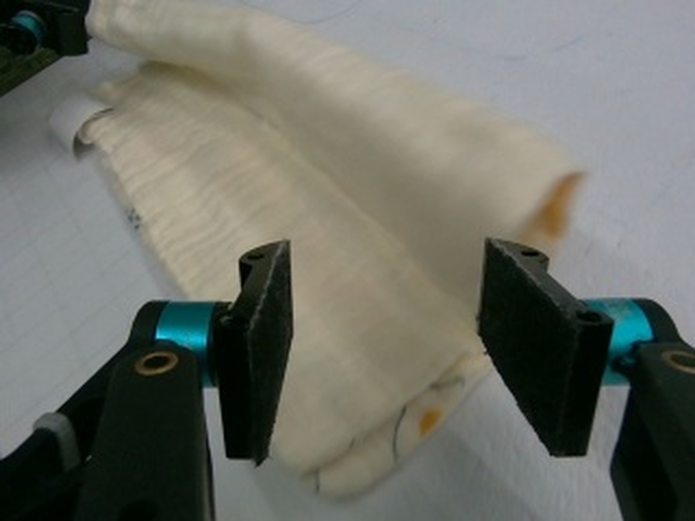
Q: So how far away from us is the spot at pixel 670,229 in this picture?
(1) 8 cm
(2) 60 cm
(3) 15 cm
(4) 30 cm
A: 3
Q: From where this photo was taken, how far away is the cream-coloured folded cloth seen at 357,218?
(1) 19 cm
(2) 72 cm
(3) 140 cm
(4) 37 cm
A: 1
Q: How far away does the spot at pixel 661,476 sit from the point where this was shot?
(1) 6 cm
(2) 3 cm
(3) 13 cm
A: 1
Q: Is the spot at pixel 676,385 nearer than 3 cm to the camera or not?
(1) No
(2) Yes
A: 1
